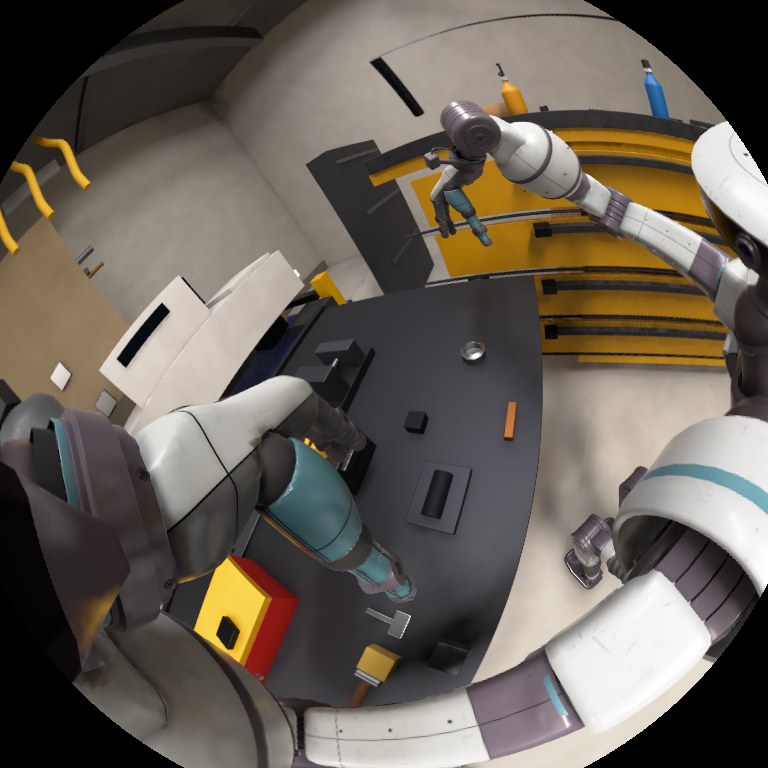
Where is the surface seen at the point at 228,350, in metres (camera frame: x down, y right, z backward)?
(-0.263, -1.223, -1.790)

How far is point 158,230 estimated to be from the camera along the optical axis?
6.705ft

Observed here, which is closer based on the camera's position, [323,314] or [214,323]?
[323,314]

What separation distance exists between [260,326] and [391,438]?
192.8 centimetres

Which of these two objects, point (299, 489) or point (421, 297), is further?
point (421, 297)

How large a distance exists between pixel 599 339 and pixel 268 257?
2.550 m

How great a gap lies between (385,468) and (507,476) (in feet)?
0.787

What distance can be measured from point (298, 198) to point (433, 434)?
15.406 ft

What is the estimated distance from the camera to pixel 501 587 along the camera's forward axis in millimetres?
279

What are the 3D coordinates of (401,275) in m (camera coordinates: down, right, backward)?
(-0.953, 0.154, -2.155)

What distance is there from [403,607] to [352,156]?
8.112ft

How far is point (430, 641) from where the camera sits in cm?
26.0

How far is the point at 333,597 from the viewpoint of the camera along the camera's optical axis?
0.369 m

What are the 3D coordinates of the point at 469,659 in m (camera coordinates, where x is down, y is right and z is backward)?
(0.411, 0.127, -0.216)

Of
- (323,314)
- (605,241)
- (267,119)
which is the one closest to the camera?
(605,241)

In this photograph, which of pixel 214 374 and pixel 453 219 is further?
pixel 214 374

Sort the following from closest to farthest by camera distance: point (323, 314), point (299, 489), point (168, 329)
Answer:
point (299, 489) < point (323, 314) < point (168, 329)

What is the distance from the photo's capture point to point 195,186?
2.292 meters

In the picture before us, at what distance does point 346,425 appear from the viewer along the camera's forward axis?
20.0cm

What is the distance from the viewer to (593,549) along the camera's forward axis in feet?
1.439

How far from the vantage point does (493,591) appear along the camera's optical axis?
0.280m

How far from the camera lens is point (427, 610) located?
30.0 centimetres

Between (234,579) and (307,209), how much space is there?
15.905 ft
